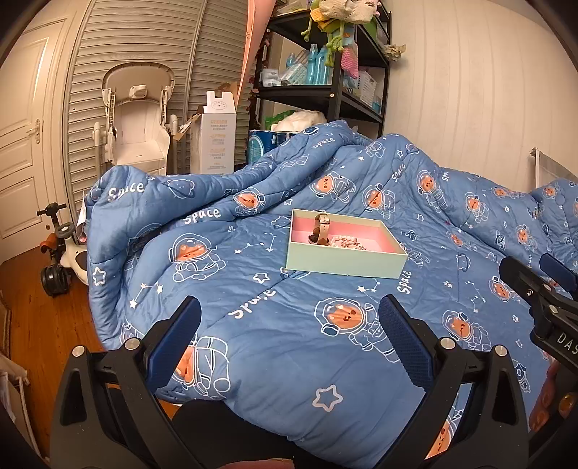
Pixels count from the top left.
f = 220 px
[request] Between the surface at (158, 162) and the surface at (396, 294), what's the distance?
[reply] 1262 millimetres
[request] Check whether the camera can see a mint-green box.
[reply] Yes
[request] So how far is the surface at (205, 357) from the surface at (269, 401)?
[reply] 77 millimetres
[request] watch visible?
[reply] Yes
